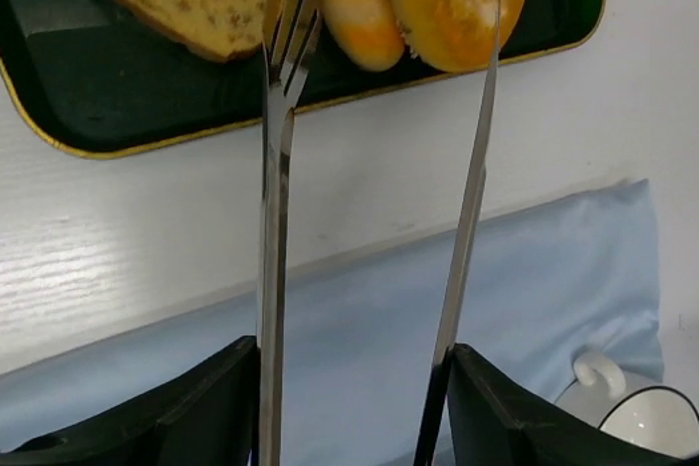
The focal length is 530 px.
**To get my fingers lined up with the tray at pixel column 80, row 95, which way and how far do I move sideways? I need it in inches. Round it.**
Close to 5 in left.

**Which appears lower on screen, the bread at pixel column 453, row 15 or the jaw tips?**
In the picture, the jaw tips appear lower than the bread at pixel column 453, row 15.

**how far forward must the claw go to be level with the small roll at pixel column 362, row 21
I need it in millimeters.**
Approximately 173 mm.

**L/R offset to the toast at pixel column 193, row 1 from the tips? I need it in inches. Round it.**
Close to 3 in left.

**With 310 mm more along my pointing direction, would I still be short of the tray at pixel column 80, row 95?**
no

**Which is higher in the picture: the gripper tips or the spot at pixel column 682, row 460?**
In the picture, the gripper tips appear higher than the spot at pixel column 682, row 460.

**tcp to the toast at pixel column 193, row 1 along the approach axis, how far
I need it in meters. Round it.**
Approximately 0.15 m.

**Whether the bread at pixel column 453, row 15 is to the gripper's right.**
yes

